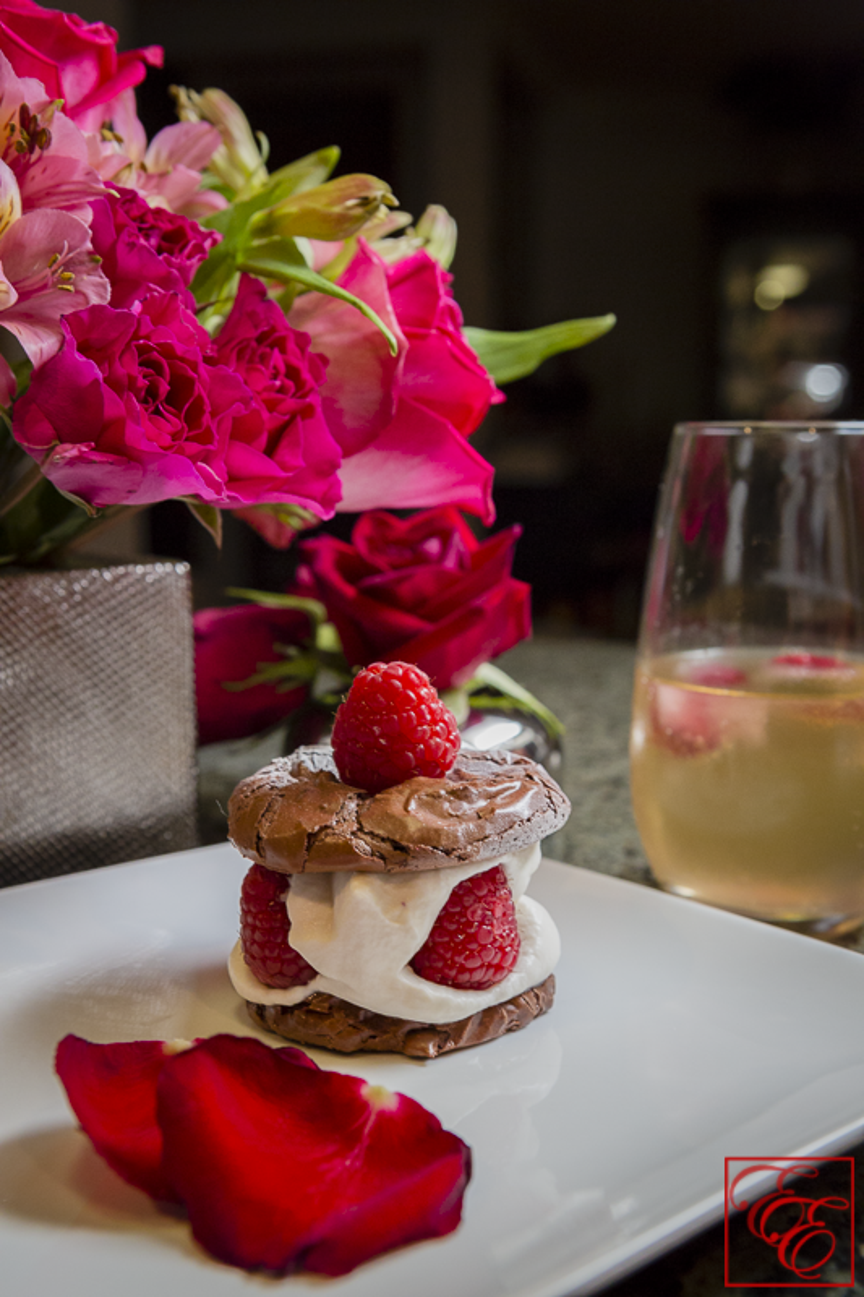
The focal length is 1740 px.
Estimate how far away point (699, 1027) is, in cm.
31.5
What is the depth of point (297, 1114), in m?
0.279
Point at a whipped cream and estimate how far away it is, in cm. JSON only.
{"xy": [394, 934], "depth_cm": 31.3}
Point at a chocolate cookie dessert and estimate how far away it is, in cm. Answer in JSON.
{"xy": [394, 884], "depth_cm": 31.4}
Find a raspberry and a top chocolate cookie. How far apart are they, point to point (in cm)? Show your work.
Raspberry: pixel (393, 728), depth ≈ 32.2 cm
Top chocolate cookie: pixel (394, 816), depth ≈ 31.3 cm
Gap in the image plane ≈ 1.5 cm
Depth gap = 32.2 − 31.3 = 0.9 cm
Distance = √(gap in the image plane² + depth gap²) = √(1.5² + 0.9²) = 1.7 cm
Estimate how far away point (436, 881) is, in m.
0.314
